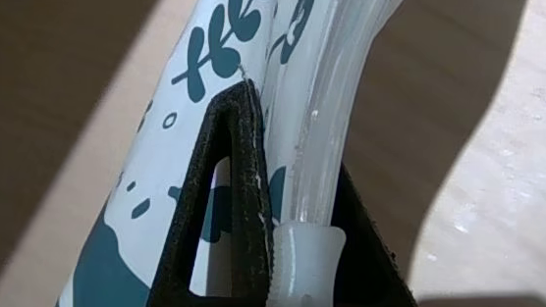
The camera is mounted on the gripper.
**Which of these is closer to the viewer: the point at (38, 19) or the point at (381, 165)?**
The point at (381, 165).

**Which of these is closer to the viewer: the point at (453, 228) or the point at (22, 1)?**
The point at (453, 228).

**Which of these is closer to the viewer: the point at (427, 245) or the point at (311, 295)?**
The point at (311, 295).

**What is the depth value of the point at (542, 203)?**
About 21.8cm.

